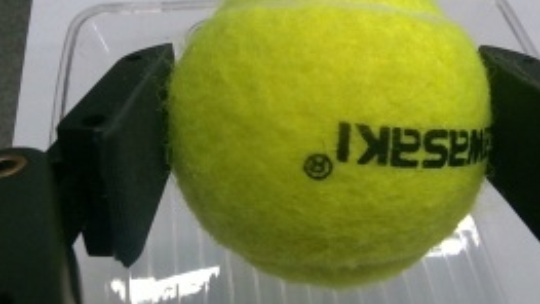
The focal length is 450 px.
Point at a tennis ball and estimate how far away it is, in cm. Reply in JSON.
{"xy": [329, 120], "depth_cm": 7.9}
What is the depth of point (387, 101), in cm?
8.0
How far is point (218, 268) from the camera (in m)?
0.18
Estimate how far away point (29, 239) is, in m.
0.06
